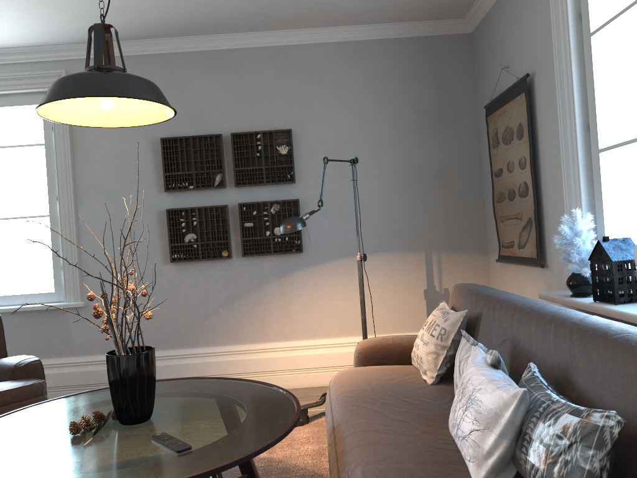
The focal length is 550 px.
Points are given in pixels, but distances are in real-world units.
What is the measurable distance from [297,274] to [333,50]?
5.77 feet

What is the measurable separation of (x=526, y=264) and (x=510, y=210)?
413 mm

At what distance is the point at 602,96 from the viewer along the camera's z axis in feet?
8.47

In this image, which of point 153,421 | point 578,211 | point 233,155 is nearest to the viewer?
point 153,421

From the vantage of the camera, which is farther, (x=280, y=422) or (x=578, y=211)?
(x=578, y=211)

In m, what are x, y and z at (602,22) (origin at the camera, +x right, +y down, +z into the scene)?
(1.31, -0.98, 2.54)

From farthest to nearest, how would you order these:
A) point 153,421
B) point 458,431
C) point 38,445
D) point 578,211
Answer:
point 578,211
point 153,421
point 38,445
point 458,431

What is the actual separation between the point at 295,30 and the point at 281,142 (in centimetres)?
86

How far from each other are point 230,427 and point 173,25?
10.1 feet

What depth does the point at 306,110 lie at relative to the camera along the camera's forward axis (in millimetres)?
4288

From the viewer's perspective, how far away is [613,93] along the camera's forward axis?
2493 mm

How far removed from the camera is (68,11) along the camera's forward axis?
3.63 metres

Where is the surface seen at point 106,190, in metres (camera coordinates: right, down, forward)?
(-1.64, -0.35, 4.27)

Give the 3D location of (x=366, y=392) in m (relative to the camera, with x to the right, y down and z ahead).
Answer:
(0.21, 0.70, 2.45)

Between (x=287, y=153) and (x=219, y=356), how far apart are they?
5.40 ft

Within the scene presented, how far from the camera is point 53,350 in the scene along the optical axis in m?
4.26

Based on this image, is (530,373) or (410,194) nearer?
(530,373)

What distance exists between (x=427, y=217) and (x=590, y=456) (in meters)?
3.12

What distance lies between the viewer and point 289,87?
429 centimetres

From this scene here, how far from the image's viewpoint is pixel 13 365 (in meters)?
3.18

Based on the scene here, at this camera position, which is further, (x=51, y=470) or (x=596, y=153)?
(x=596, y=153)

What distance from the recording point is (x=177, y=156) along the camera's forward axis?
4.22 meters

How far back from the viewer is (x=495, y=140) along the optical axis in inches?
150
